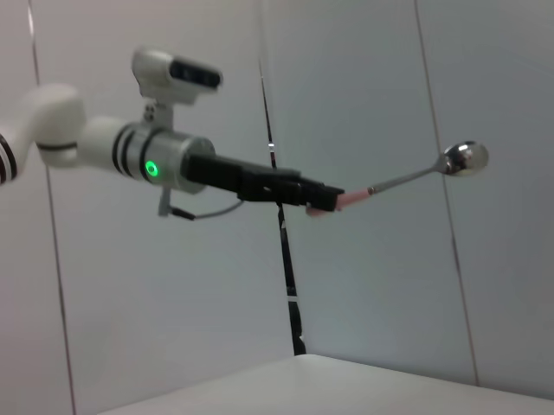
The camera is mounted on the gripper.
Euclidean the point at (269,256)–the point at (199,106) (millimeters) = 314
the point at (273,35) z distance from camera (millimeters) = 1032
the point at (295,355) distance to camera (millimeters) = 1024
sensor-to-point at (199,106) distance (millimeters) = 972
the point at (226,388) to the point at (367,337) dist (millimeters) = 248
